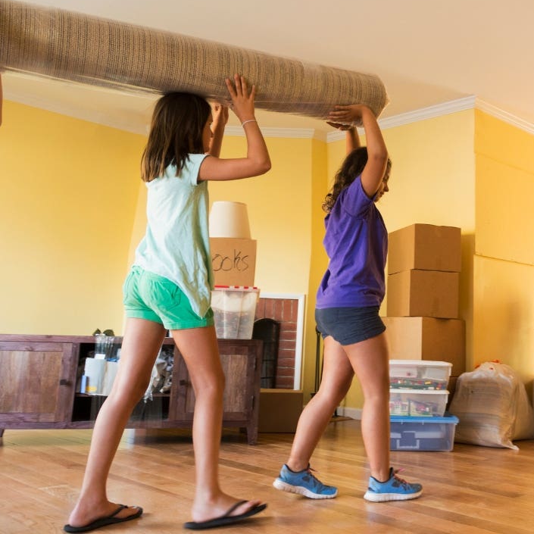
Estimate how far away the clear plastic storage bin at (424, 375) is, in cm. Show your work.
Edges: (389, 373), (450, 376)
Physical span: about 31.2 cm
Span in the image = sqrt((450 - 389)^2 + (376 - 373)^2) = 61 px
Focal length: about 630 px
Distance from the camera = focal length * physical span / span in the image = 630 * 31.2 / 61 = 322.2 cm
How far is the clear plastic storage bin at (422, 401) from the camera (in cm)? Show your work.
Edges: (389, 402), (447, 403)
Physical span: about 28.9 cm
Span in the image = sqrt((447 - 389)^2 + (403 - 402)^2) = 58 px
Distance from the camera = focal length * physical span / span in the image = 630 * 28.9 / 58 = 313.9 cm
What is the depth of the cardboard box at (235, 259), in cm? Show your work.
Edges: (232, 237), (232, 286)
Physical span: about 26.7 cm
Span in the image = 286 - 237 = 49 px
Distance from the camera = focal length * physical span / span in the image = 630 * 26.7 / 49 = 343.3 cm
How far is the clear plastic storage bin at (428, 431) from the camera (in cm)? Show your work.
Edges: (390, 433), (455, 433)
Physical span: about 31.9 cm
Span in the image = 455 - 390 = 65 px
Distance from the camera = focal length * physical span / span in the image = 630 * 31.9 / 65 = 309.2 cm
